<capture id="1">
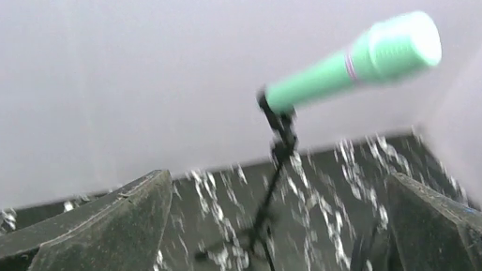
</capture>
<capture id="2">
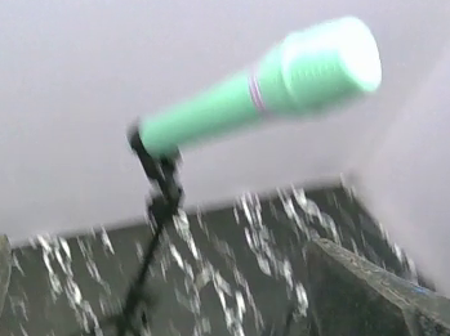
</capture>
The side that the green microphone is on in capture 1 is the right.
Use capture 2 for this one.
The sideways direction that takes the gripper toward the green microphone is right.
